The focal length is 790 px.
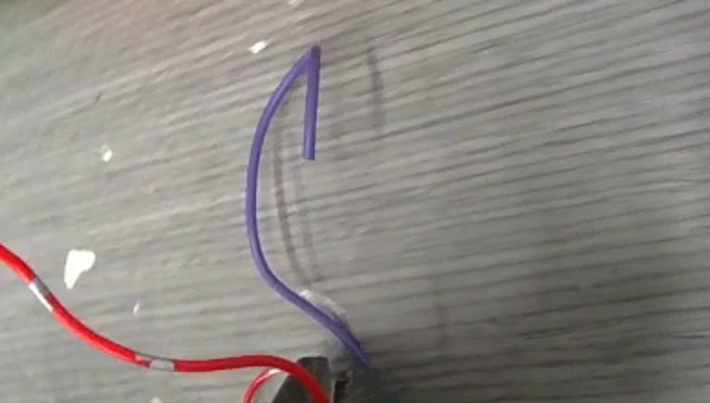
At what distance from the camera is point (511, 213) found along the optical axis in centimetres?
13.6

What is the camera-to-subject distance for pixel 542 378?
13.3 cm

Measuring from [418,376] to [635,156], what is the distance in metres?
0.054

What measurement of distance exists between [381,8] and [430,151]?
0.090ft

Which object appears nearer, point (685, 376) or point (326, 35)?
point (685, 376)

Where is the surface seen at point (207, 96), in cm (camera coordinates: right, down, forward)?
(-3.0, -2.1, 16.4)

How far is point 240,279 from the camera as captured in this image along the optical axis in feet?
0.529

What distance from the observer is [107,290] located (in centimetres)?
17.8

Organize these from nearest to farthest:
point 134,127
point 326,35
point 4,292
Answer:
1. point 326,35
2. point 134,127
3. point 4,292

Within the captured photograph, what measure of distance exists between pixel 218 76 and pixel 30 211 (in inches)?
2.47

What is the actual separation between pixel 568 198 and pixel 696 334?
2.9cm

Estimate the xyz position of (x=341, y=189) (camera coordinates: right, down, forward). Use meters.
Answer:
(-0.003, -0.002, 0.151)

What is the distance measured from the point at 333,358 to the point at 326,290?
0.043 feet

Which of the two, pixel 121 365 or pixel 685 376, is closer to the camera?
pixel 685 376

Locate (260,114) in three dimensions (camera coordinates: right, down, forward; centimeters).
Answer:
(-1.9, -1.7, 15.8)

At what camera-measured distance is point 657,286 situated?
0.125 meters

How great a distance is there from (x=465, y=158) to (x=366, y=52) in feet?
0.090

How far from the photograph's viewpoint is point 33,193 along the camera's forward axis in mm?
188

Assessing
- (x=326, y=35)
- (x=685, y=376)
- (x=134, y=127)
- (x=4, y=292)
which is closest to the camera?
(x=685, y=376)

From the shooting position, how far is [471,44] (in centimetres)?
13.9

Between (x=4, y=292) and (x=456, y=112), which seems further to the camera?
(x=4, y=292)

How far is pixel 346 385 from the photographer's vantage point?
0.417ft

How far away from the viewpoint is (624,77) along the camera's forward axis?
12.7 cm
